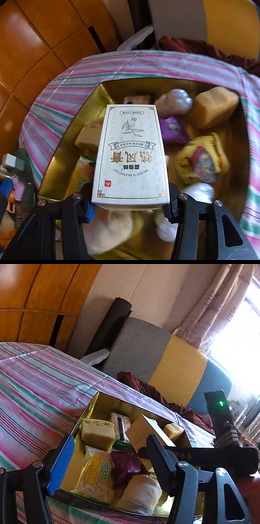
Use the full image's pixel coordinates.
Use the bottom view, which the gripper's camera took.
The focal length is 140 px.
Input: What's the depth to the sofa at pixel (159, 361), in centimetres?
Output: 106.1 centimetres
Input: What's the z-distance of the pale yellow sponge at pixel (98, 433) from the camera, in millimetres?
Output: 254 millimetres
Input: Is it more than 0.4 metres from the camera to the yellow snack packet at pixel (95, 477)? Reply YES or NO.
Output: NO
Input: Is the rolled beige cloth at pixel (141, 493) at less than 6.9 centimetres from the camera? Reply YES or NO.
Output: NO
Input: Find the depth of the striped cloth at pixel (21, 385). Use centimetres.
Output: 30.0 centimetres
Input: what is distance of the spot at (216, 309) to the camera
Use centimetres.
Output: 91.2 centimetres
